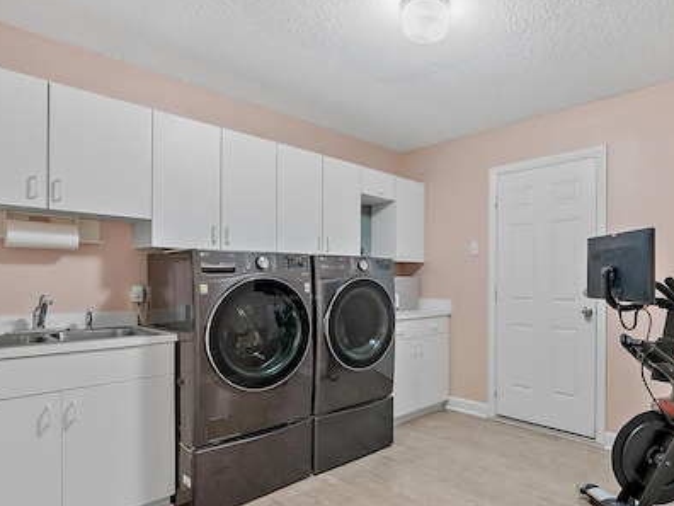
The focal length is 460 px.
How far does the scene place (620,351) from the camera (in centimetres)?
294

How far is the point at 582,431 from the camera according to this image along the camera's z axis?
10.2 feet

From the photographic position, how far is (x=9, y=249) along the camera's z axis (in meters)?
2.56

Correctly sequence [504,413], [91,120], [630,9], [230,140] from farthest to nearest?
[504,413]
[230,140]
[91,120]
[630,9]

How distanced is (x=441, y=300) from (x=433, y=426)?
1155mm

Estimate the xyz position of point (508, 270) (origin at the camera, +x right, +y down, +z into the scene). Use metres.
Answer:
(1.42, 0.15, 3.65)

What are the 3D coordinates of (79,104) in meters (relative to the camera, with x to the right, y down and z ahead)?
(-1.23, -0.71, 2.51)

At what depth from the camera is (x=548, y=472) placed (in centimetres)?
258

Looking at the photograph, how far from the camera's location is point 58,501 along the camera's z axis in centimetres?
207

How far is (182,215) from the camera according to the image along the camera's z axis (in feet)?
9.28

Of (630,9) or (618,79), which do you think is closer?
(630,9)

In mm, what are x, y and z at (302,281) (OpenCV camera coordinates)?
(-185, 180, 2765)

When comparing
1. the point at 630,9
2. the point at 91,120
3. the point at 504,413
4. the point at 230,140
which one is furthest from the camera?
the point at 504,413

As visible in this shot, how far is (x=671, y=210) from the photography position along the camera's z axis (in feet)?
9.01

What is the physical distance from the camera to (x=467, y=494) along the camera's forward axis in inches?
93.6

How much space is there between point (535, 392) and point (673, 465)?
5.02ft

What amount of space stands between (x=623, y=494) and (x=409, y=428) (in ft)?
5.62

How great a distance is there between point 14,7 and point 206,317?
1.71 metres

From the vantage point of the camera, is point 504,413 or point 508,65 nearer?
point 508,65

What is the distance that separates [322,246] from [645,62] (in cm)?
236

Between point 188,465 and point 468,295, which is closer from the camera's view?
point 188,465

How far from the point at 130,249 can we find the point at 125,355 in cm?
80

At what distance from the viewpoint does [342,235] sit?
142 inches
